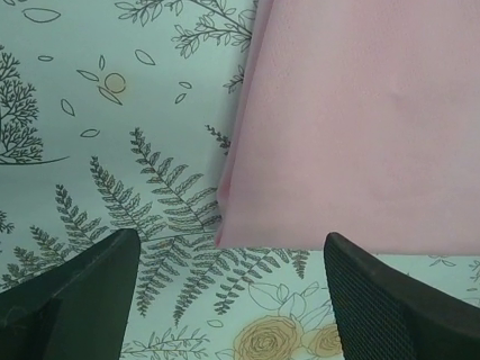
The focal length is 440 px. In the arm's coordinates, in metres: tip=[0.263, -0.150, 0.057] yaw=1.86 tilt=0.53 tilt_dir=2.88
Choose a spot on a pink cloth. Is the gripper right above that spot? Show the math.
Pink cloth: pixel (418, 111)
Where the gripper would land: (198, 189)
Offset right in the image ≈ 0.099 m
Offset up in the image ≈ 0.028 m
Image right, in the arm's axes = (cos(yaw), sin(yaw)) = (cos(1.86), sin(1.86)) = (-0.285, 0.958)
Image up, in the arm's axes = (-sin(yaw), cos(yaw)) = (-0.958, -0.285)
Move = offset right × image right + offset up × image up = 0.099 × (-0.285, 0.958) + 0.028 × (-0.958, -0.285) = (-0.055, 0.087) m
New position = tip + move = (0.263, -0.150) + (-0.055, 0.087) = (0.208, -0.063) m
Distance to move = √((-0.055)² + 0.087²) = 0.103 m
Lined up (within 0.02 m)? 0.103 ≥ 0.02, so no
